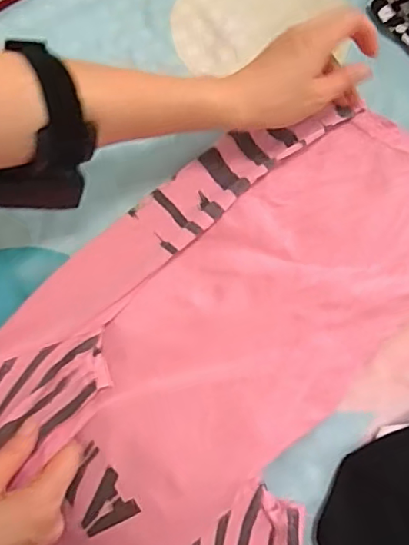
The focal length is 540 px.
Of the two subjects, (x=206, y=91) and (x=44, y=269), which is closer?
(x=206, y=91)

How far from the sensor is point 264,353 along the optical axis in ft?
1.287

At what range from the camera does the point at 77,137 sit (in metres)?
0.311

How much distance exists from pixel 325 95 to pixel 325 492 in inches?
10.73

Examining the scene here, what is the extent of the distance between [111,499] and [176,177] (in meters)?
0.228

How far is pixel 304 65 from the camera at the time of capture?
0.360 metres

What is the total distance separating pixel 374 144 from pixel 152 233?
0.633ft

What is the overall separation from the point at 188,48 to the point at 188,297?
0.230m

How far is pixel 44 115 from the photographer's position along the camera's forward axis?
0.966 ft

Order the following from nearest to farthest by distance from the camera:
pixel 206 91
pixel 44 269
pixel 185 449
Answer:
pixel 206 91 < pixel 185 449 < pixel 44 269

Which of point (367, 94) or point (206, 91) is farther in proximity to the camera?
point (367, 94)

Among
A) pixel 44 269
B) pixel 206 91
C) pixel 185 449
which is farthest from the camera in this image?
pixel 44 269

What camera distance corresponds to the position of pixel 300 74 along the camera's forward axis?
361 millimetres

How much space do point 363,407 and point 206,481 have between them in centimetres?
11.7

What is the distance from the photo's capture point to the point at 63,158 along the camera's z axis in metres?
0.317

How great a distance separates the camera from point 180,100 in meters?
0.336

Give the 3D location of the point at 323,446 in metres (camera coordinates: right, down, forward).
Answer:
(0.083, 0.117, 0.378)

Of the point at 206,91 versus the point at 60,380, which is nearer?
the point at 206,91

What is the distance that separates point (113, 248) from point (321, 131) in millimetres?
187

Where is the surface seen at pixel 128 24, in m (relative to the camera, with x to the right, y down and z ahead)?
(-0.069, -0.231, 0.495)

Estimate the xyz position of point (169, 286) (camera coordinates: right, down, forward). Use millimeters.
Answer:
(-24, 8, 415)

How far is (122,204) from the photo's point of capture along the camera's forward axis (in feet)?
1.418

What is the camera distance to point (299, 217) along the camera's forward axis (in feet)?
1.383
